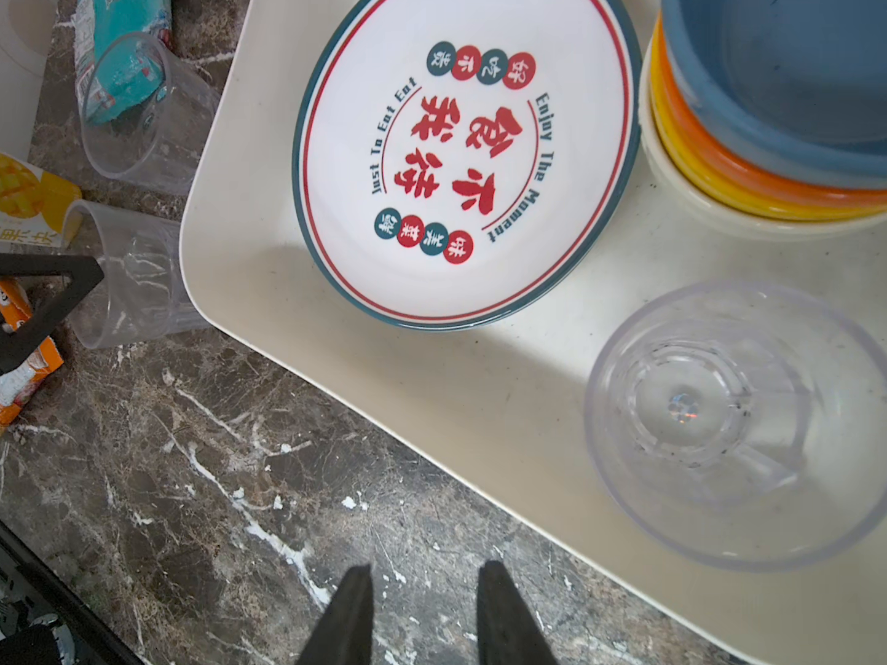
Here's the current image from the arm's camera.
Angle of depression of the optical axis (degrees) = 69
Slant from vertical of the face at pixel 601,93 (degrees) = 62
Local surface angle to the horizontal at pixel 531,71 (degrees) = 4
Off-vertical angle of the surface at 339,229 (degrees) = 61
